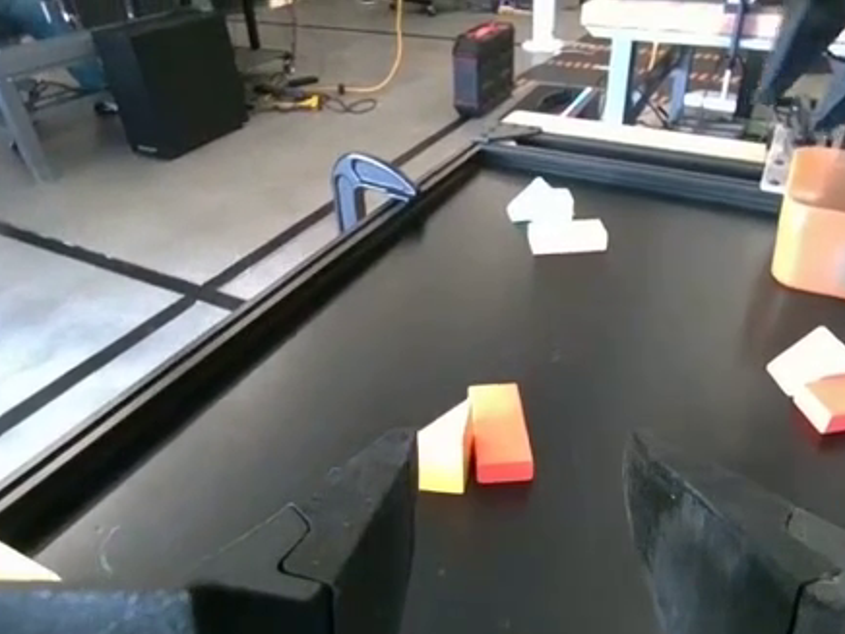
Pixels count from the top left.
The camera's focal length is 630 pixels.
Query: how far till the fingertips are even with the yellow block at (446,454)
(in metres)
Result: approx. 0.184 metres
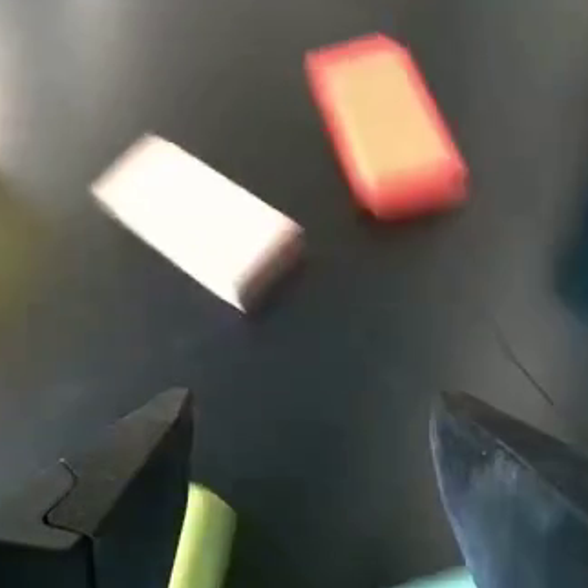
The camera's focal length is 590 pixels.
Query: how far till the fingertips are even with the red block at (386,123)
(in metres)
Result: approx. 0.104 metres
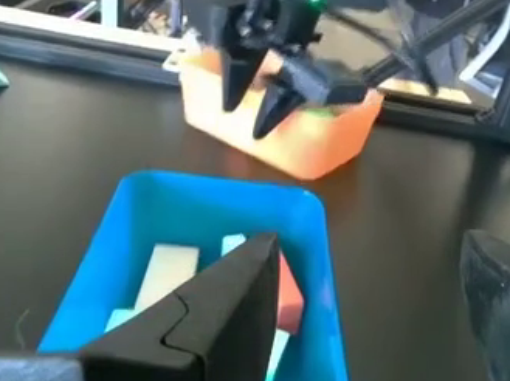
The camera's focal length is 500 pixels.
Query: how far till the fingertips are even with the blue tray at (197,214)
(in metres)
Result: approx. 0.200 metres
